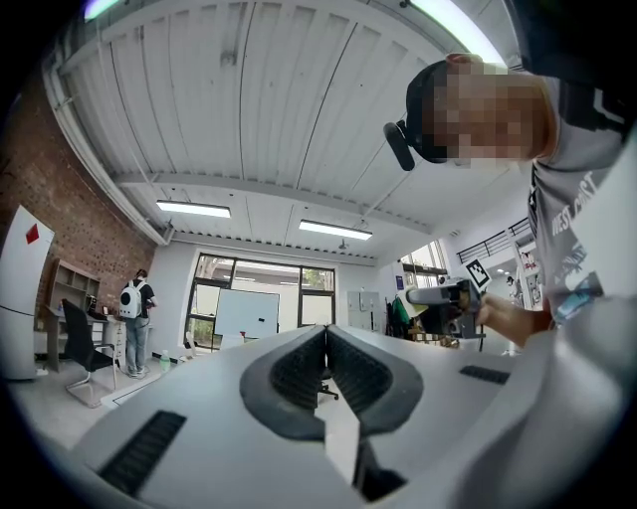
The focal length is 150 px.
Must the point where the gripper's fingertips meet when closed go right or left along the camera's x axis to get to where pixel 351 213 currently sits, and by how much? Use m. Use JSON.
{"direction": "right", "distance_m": 0.454}

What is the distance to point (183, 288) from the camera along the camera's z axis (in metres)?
2.650

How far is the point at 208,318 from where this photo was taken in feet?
9.474

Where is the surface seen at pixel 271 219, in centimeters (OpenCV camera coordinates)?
(-89.9, -62.5, 264.4)

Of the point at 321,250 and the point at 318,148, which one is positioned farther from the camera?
the point at 321,250

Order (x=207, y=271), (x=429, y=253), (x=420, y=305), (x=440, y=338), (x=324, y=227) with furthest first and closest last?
(x=429, y=253)
(x=207, y=271)
(x=440, y=338)
(x=324, y=227)
(x=420, y=305)

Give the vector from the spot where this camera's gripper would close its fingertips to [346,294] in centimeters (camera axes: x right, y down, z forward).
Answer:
(59.5, 89.3, 319.2)

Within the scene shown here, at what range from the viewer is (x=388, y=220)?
2.349 meters

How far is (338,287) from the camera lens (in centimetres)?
390.2

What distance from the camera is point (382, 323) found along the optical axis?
3.392m

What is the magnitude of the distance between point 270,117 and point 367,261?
13.294 ft

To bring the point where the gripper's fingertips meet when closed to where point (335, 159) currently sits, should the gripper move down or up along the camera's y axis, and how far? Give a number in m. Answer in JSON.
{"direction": "up", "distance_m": 1.140}

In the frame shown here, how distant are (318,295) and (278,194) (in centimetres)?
281.2

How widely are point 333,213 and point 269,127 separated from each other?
1596 mm

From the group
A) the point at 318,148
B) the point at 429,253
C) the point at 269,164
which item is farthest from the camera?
the point at 429,253

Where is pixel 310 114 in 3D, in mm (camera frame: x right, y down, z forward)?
(-95, -1292, 1101)

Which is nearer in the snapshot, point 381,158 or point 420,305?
point 420,305

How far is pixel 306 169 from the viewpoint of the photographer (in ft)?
5.561

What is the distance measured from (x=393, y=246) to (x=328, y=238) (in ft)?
5.837

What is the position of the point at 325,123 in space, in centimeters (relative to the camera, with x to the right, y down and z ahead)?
(5.5, -125.3, 118.3)

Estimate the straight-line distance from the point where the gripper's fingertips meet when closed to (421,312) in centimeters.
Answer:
25.1

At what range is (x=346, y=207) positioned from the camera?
2.140 meters

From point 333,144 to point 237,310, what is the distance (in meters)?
3.089

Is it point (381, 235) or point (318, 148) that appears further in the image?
point (381, 235)

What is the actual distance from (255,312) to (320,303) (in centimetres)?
172.0

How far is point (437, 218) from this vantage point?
2.485m

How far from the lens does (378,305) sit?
3.424m
